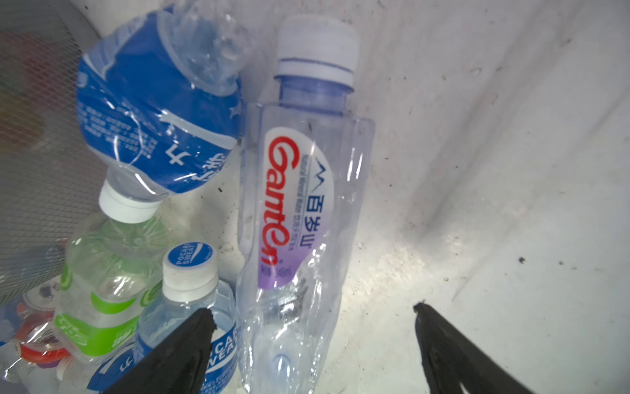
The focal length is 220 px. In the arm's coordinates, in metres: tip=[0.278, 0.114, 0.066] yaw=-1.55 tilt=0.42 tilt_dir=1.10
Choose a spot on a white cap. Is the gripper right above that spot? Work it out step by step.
White cap: pixel (191, 275)
Where the gripper would land: (337, 255)
Offset right in the picture ≈ -0.075 m
Offset up in the picture ≈ -0.003 m
Picture right, in the arm's axes = (cos(yaw), sin(yaw)) = (cos(-1.55), sin(-1.55)) = (0.021, -1.000)
Picture up, in the arm's axes = (-sin(yaw), cos(yaw)) = (1.000, 0.021)
Move = offset right × picture right + offset up × picture up = -0.075 × (0.021, -1.000) + (-0.003) × (1.000, 0.021) = (-0.005, 0.075) m
New position = tip + move = (0.278, 0.114) + (-0.005, 0.075) = (0.273, 0.189) m
Distance to move = √((-0.005)² + 0.075²) = 0.075 m
Lined up (within 0.02 m)? 0.075 ≥ 0.02, so no
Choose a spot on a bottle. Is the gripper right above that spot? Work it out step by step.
Bottle: pixel (307, 145)
Where the gripper would land: (337, 255)
Offset right in the picture ≈ 0.001 m
Offset up in the picture ≈ 0.068 m
Picture right, in the arm's axes = (cos(yaw), sin(yaw)) = (cos(-1.55), sin(-1.55)) = (0.021, -1.000)
Picture up, in the arm's axes = (-sin(yaw), cos(yaw)) = (1.000, 0.021)
Move = offset right × picture right + offset up × picture up = 0.001 × (0.021, -1.000) + 0.068 × (1.000, 0.021) = (0.068, 0.000) m
New position = tip + move = (0.278, 0.114) + (0.068, 0.000) = (0.346, 0.114) m
Distance to move = √(0.068² + 0.000²) = 0.068 m
Lined up (within 0.02 m)? 0.068 ≥ 0.02, so no
